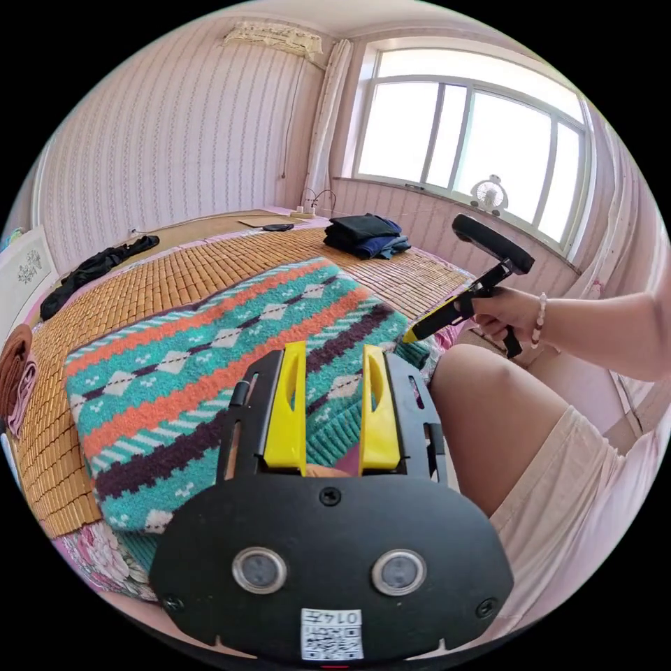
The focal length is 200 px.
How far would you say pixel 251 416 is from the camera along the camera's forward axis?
7.3cm

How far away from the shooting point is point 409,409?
0.258 feet

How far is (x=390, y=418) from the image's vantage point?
7.5 cm

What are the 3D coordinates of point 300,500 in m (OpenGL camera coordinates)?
(-0.010, -0.044, -0.044)

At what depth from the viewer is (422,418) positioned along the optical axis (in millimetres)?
75

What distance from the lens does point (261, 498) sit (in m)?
0.043

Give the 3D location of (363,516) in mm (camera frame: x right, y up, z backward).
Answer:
(7, -46, -40)

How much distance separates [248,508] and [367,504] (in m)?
0.033

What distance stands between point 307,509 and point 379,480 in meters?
0.023

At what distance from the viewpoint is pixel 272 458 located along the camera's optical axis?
6.0cm

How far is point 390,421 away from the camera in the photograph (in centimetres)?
7.4

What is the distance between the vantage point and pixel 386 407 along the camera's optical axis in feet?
0.261

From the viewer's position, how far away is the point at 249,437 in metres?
0.065

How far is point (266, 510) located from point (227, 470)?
2.4cm

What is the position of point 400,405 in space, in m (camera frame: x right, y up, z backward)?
(0.028, -0.027, -0.081)
